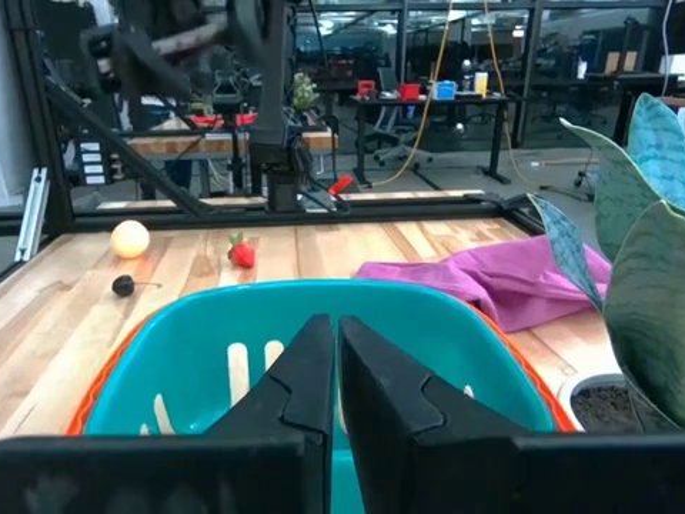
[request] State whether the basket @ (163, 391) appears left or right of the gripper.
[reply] From what I can see, left.
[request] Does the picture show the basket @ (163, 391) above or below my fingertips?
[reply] The basket @ (163, 391) appears below the fingertips in the picture.
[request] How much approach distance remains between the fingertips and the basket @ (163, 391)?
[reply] Estimated 156 mm.
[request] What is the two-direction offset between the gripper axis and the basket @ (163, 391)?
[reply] Move the gripper 100 mm left and 133 mm down.
